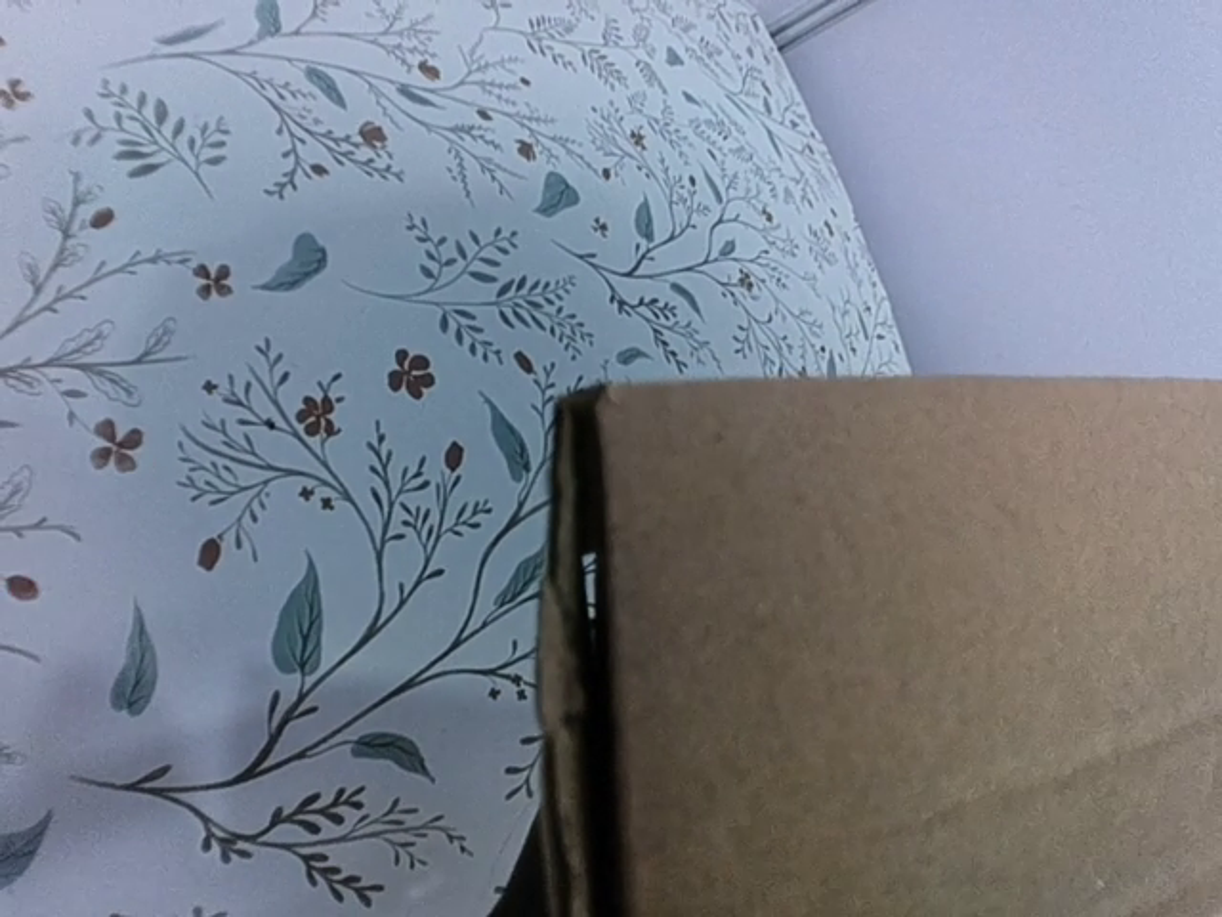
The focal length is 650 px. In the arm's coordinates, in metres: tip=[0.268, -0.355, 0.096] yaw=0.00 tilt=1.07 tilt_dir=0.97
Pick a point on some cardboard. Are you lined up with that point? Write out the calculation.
Cardboard: pixel (892, 667)
Where the gripper would land if lowered straight down: (607, 786)
Gap right in the picture ≈ -0.013 m (measured parallel to the ground, though from here the point appears right of the landing spot)
Gap up in the picture ≈ 0.016 m
Picture right, in the arm's axes = (cos(yaw), sin(yaw)) = (cos(0.00), sin(0.00)) = (1.000, 0.000)
Picture up, in the arm's axes = (-sin(yaw), cos(yaw)) = (0.000, 1.000)
Move = gap right * picture right + gap up * picture up = -0.013 * (1.000, 0.000) + 0.016 * (0.000, 1.000) = (-0.013, 0.016) m
Target = tip + move = (0.268, -0.355) + (-0.013, 0.016) = (0.255, -0.339) m
Length of the move = sqrt((-0.013)^2 + 0.016^2) = 0.021 m
Lined up (within 0.02 m)? 0.021 >= 0.02, so no
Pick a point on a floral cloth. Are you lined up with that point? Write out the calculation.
Floral cloth: pixel (325, 243)
Where the gripper would land if lowered straight down: (607, 786)
Gap right in the picture ≈ -0.031 m
Gap up in the picture ≈ 0.143 m
Picture right, in the arm's axes = (cos(yaw), sin(yaw)) = (cos(0.00), sin(0.00)) = (1.000, 0.000)
Picture up, in the arm's axes = (-sin(yaw), cos(yaw)) = (0.000, 1.000)
Move = gap right * picture right + gap up * picture up = -0.031 * (1.000, 0.000) + 0.143 * (0.000, 1.000) = (-0.031, 0.143) m
Target = tip + move = (0.268, -0.355) + (-0.031, 0.143) = (0.237, -0.212) m
Length of the move = sqrt((-0.031)^2 + 0.143^2) = 0.146 m
Lined up (within 0.02 m)? 0.146 >= 0.02, so no
